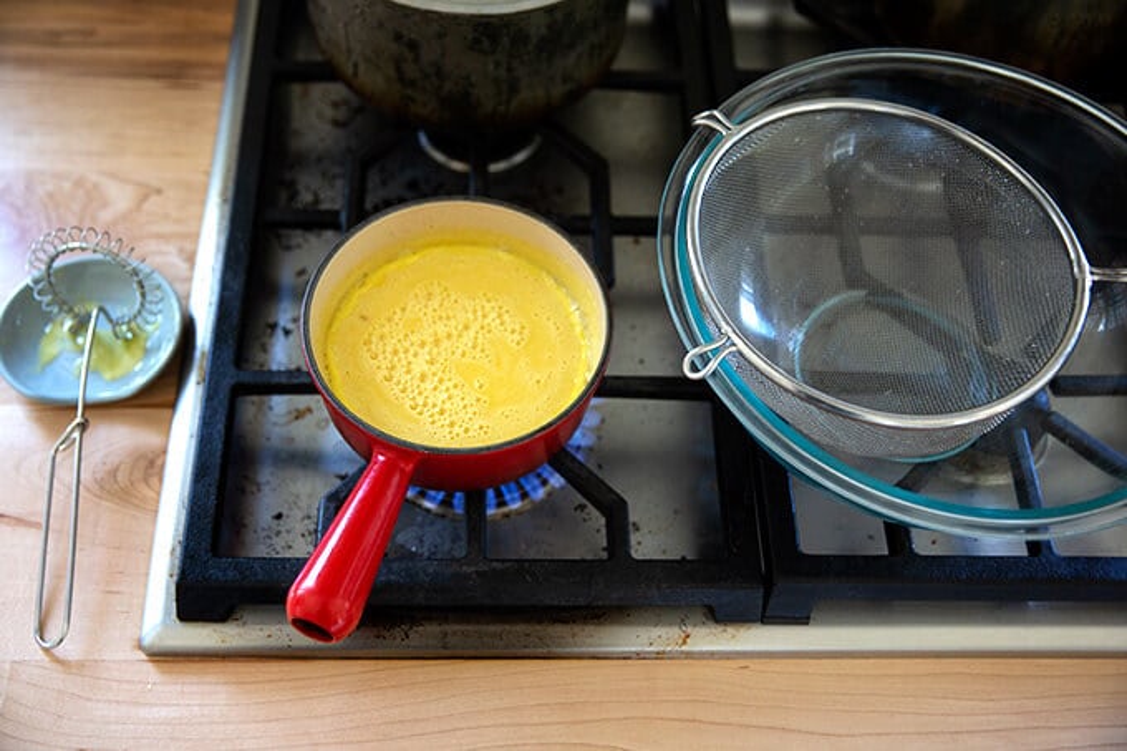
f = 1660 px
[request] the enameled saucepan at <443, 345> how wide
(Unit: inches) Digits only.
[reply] 5.7
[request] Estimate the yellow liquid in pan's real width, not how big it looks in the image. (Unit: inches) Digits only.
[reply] 5.3
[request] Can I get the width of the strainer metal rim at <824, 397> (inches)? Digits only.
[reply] 8.0
